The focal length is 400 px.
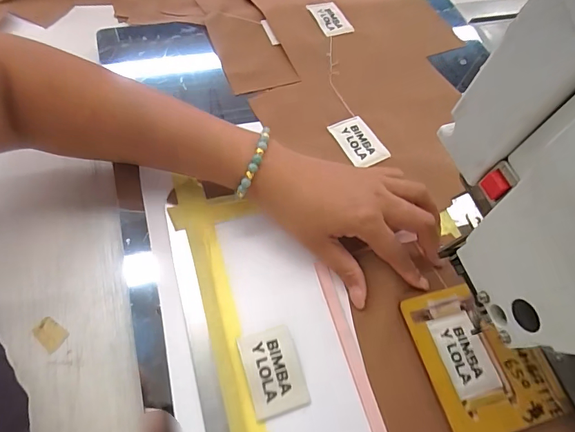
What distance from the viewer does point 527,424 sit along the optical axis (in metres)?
0.297

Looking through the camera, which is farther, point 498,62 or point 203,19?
point 203,19

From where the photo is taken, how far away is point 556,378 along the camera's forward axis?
31.0cm

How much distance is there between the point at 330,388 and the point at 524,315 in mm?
138

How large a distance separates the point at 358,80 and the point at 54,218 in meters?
0.340

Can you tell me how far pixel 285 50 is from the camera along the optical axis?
456 mm

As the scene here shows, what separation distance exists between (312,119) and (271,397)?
261 mm

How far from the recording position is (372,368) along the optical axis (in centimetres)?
30.7

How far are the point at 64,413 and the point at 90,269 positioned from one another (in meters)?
0.109

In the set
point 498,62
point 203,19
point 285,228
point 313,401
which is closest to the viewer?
point 498,62

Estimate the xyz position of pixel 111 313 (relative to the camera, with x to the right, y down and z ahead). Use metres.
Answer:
(-0.142, 0.078, 0.317)

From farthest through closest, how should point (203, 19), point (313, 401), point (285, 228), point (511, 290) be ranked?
point (203, 19) → point (285, 228) → point (313, 401) → point (511, 290)

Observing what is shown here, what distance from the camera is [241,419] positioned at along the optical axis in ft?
0.914

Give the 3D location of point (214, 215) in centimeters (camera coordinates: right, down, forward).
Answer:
(-6.4, 0.0, 34.5)

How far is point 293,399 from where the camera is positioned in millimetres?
287

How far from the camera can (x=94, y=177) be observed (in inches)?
14.49

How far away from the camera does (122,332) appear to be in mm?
313

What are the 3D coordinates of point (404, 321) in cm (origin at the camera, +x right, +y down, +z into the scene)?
(9.2, 8.3, 32.3)

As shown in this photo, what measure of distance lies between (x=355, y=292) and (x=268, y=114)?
0.202 m

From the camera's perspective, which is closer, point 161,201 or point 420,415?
point 420,415

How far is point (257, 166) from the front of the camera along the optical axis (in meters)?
0.303

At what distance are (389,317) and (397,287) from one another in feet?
0.083

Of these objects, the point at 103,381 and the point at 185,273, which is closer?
the point at 103,381
